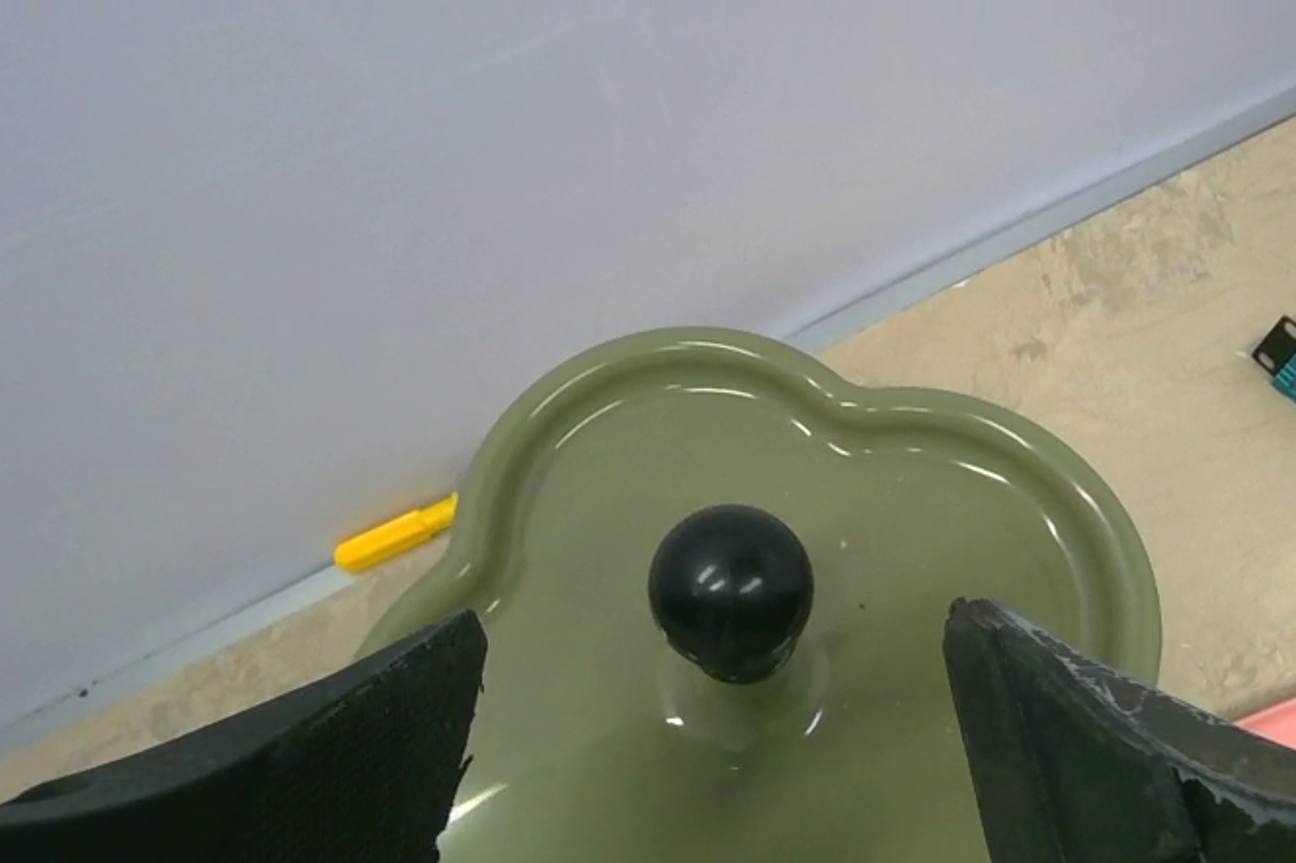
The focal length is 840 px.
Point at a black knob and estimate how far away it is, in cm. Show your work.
Position in the image: (730, 586)
Edge pixels: (683, 657), (782, 522)
Size in the image = √((782 - 683)² + (657 - 522)²) = 167 px
Real size ≈ 3.0 cm
Distance from the camera = focal length × real size / size in the image = 840 × 3.0 / 167 = 15.1 cm
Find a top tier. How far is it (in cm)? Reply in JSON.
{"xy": [908, 508], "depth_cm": 22.6}
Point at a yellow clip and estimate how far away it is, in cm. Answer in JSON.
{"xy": [397, 532], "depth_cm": 49.8}
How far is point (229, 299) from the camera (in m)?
0.352
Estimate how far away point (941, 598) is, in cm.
21.4
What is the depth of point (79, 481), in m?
0.380
